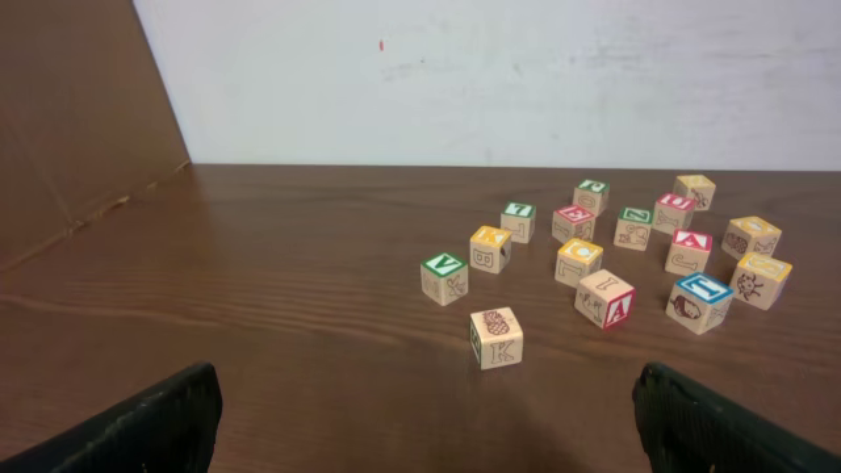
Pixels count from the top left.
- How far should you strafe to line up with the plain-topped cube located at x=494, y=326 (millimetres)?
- Right: 50 millimetres.
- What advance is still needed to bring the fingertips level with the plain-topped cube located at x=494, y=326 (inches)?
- Approx. 6.7 inches.
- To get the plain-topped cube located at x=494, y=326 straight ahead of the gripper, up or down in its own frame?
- Down.
